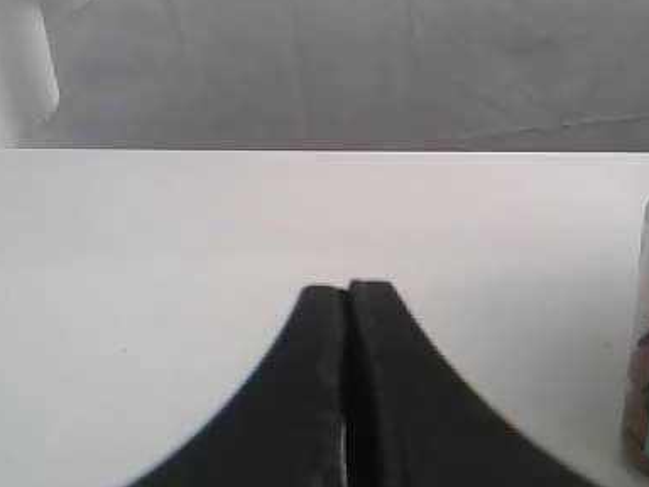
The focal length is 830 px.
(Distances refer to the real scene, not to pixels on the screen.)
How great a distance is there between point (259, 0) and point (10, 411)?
530mm

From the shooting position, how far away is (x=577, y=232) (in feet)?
1.779

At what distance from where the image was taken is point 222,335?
47.3cm

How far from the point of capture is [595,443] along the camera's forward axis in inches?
15.34

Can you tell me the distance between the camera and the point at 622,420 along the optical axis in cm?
37.8

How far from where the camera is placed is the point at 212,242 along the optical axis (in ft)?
1.835

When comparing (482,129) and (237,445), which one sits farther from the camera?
(482,129)

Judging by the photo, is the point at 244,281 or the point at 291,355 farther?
the point at 244,281

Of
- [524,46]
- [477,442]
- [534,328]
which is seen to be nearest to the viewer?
[477,442]

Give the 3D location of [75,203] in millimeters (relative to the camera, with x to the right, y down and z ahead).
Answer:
(-183, -30, 617)

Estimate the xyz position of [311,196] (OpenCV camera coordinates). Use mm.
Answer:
(-9, -34, 609)

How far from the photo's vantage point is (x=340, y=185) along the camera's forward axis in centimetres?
62.1

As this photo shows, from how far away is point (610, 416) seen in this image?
1.323 ft

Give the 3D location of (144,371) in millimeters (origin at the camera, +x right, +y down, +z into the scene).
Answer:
(-94, 66, 449)

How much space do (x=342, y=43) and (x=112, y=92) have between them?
0.822ft

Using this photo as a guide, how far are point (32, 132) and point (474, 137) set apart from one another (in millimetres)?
473

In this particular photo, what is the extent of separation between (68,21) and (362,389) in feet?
2.712

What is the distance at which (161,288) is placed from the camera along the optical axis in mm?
515

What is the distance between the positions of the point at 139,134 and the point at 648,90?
0.553 meters

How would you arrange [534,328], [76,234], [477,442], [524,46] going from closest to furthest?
[477,442] → [534,328] → [76,234] → [524,46]

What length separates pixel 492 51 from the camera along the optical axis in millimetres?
855

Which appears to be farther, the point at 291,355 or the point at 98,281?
the point at 98,281

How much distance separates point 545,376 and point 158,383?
197mm
